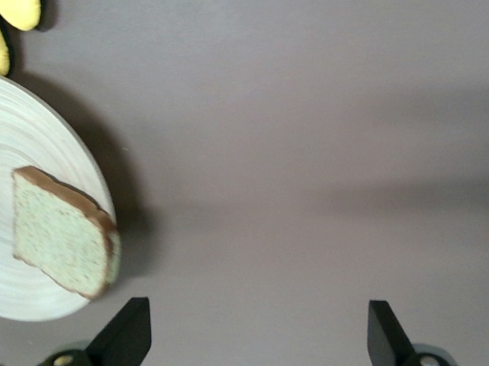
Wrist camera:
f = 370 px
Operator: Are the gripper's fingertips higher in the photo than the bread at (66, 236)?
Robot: No.
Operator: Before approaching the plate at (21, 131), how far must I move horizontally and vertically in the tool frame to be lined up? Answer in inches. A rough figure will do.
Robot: Left 10 in, up 3 in.
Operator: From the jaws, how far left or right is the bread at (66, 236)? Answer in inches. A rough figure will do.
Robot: Left 9 in.
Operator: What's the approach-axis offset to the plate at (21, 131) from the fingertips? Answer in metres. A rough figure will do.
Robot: 0.22 m.
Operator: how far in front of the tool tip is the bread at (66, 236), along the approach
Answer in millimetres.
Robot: 219 mm.
